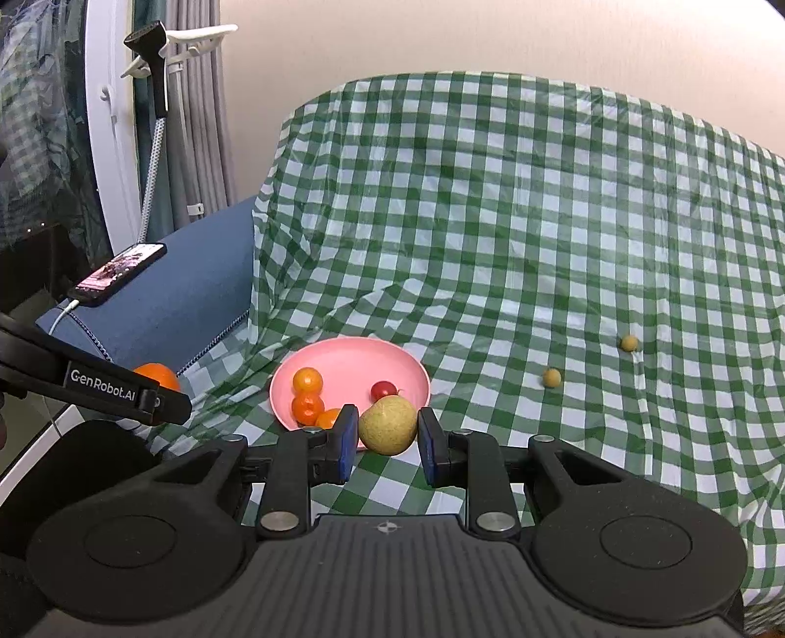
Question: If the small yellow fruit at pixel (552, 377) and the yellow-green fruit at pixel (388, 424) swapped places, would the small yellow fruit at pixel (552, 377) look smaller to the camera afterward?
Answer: no

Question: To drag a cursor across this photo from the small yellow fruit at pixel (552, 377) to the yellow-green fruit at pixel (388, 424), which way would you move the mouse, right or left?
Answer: left

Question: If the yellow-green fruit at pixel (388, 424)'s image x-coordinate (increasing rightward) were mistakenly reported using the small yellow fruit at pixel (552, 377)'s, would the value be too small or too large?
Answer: too large

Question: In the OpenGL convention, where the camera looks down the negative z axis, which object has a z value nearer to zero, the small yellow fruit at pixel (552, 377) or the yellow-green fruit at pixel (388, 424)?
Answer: the yellow-green fruit

